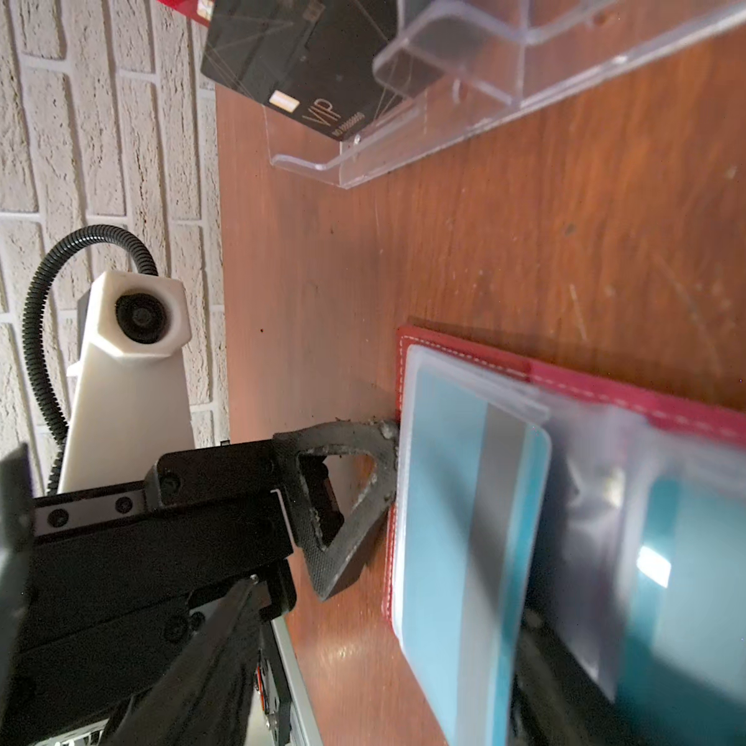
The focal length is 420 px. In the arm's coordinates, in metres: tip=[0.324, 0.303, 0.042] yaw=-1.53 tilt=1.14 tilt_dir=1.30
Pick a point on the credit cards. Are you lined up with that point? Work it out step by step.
Credit cards: at (471, 504)
Spot straight below the gripper: (448, 572)
Error right in the image: about 0.006 m
Error up in the image: about 0.019 m
Image right, in the arm's axes = (cos(yaw), sin(yaw)) = (cos(-1.53), sin(-1.53)) = (0.041, -0.999)
Image up, in the arm's axes = (-sin(yaw), cos(yaw)) = (0.999, 0.041)
Move = error right * image right + error up * image up = 0.006 * (0.041, -0.999) + 0.019 * (0.999, 0.041) = (0.019, -0.005) m
New position = tip + move = (0.324, 0.303) + (0.019, -0.005) = (0.343, 0.298) m
Length of the move = sqrt(0.019^2 + (-0.005)^2) = 0.01965 m
Lined up (within 0.02 m)? 0.01965 < 0.02, so yes
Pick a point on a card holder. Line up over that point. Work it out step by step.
Card holder: at (726, 424)
Spot straight below the gripper: (448, 572)
Error right in the image: about 0.047 m
Error up in the image: about 0.048 m
Image right, in the arm's axes = (cos(yaw), sin(yaw)) = (cos(-1.53), sin(-1.53)) = (0.041, -0.999)
Image up, in the arm's axes = (-sin(yaw), cos(yaw)) = (0.999, 0.041)
Move = error right * image right + error up * image up = 0.047 * (0.041, -0.999) + 0.048 * (0.999, 0.041) = (0.050, -0.045) m
New position = tip + move = (0.324, 0.303) + (0.050, -0.045) = (0.374, 0.258) m
Length of the move = sqrt(0.050^2 + (-0.045)^2) = 0.067 m
Lined up already (within 0.02 m)? 0.067 >= 0.02, so no
